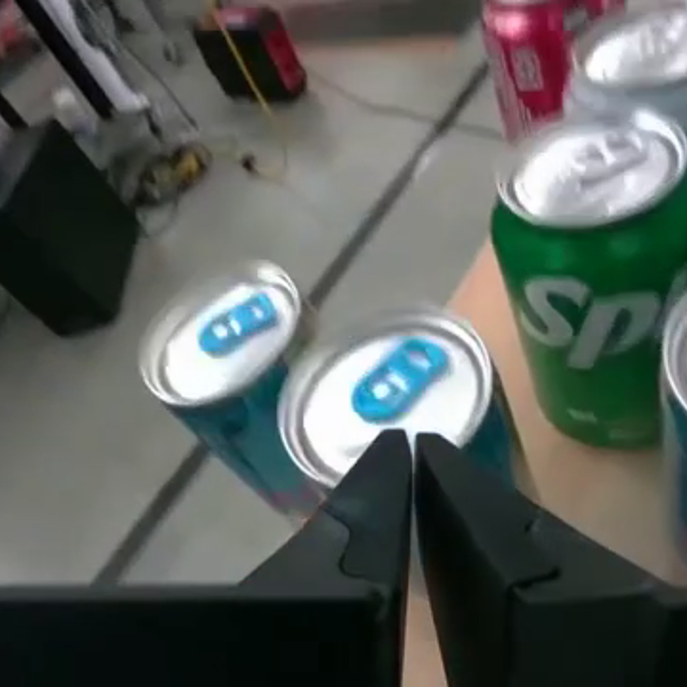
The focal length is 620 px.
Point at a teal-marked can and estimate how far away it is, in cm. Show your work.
Location: (397, 373)
Endpoints: (280, 400), (501, 393)
Apparent size = √((501 - 280)² + (400 - 393)²) = 221 px
Actual size ≈ 5.1 cm
Depth = focal length · actual size / apparent size = 620 · 5.1 / 221 = 14.3 cm
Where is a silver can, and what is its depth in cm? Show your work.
Location: (228, 334)
Endpoints: (204, 443), (309, 332)
Apparent size = √((309 - 204)² + (443 - 332)²) = 153 px
Actual size ≈ 4.4 cm
Depth = focal length · actual size / apparent size = 620 · 4.4 / 153 = 17.8 cm
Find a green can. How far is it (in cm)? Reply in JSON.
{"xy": [602, 210], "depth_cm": 16.6}
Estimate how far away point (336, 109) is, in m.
2.621
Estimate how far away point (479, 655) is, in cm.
6.8
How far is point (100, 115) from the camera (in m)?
3.041
